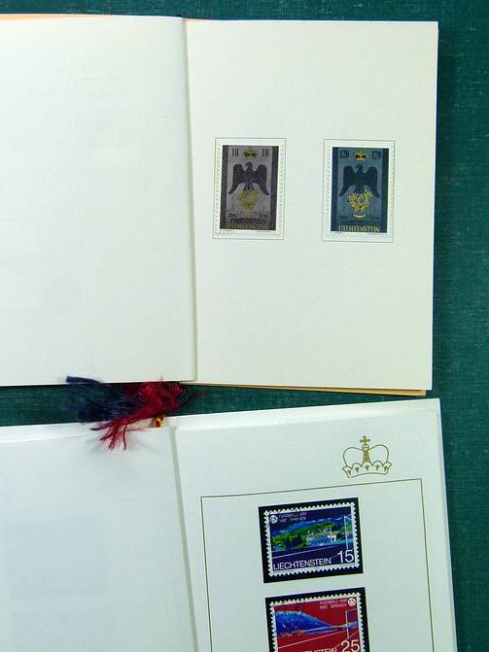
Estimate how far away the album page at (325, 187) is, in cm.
29.2
